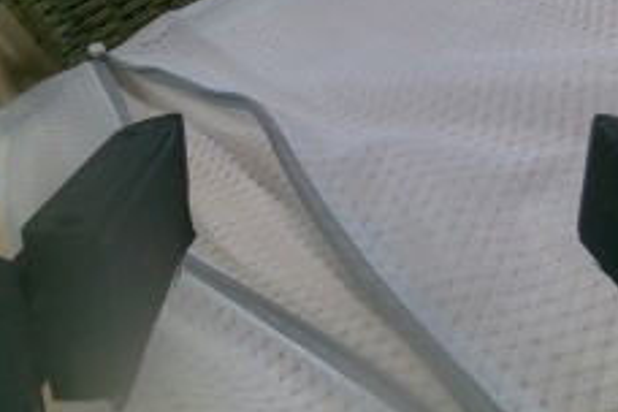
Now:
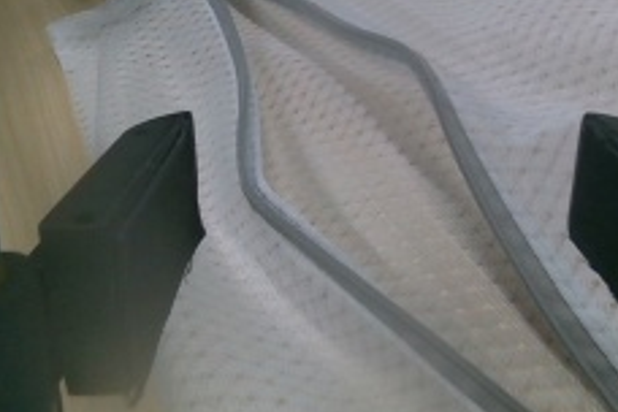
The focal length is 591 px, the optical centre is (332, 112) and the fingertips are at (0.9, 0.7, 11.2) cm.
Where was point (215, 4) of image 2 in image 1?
[110, 90]
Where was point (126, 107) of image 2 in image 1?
[33, 184]
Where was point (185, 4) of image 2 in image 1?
[84, 93]
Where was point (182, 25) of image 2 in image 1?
[82, 111]
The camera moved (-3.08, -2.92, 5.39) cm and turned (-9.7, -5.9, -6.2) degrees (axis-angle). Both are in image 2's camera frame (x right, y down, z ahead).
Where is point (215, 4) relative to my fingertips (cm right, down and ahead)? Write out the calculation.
In image 1: (110, 90)
Lens distortion: small
Corrected for the turn = (110, 90) rotated by (9.7, 5.9, 6.2) degrees = (182, -30)
Disparity in y = -30 - 4 = -34 px
Pixels from centre = -30 - 112 = -142 px
Depth = (focal length * move down - pixels from centre * move ahead) / disparity = (591 * (-2.92) - (-142) * 5.39) / (-34) = (-1725.72 - (-765.38)) / (-34) = -960.34 / (-34) = 28.2 cm
Right of the camera = (x - centre x) * depth / focal length = (215 - 332) * 28.2 / 591 = -5.6 cm
Down from the camera = (y - centre y) * depth / focal length = (4 - 112) * 28.2 / 591 = -5.2 cm
Offset = (right, down, depth) - fingertips = (-5.6, -5.2, 28.2) - (0.9, 0.7, 11.2) = (-6.5, -5.9, 17.0) cm
If I closed now, would that point be between the fingertips? no
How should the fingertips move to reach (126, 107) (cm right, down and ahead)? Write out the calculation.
In image 1: (33, 184)
Lens distortion: small
Corrected for the turn = (33, 184) rotated by (9.7, 5.9, 6.2) degrees = (106, 55)
Disparity in y = 55 - 107 = -52 px
Pixels from centre = 55 - 112 = -57 px
Depth = (focal length * move down - pixels from centre * move ahead) / disparity = (591 * (-2.92) - (-57) * 5.39) / (-52) = (-1725.72 - (-307.23)) / (-52) = -1418.49 / (-52) = 27.3 cm
Right of the camera = (x - centre x) * depth / focal length = (126 - 332) * 27.3 / 591 = -9.5 cm
Down from the camera = (y - centre y) * depth / focal length = (107 - 112) * 27.3 / 591 = -0.2 cm
Offset = (right, down, depth) - fingertips = (-9.5, -0.2, 27.3) - (0.9, 0.7, 11.2) = (-10.4, -0.9, 16.1) cm
If I closed now, would that point be between the fingertips? no
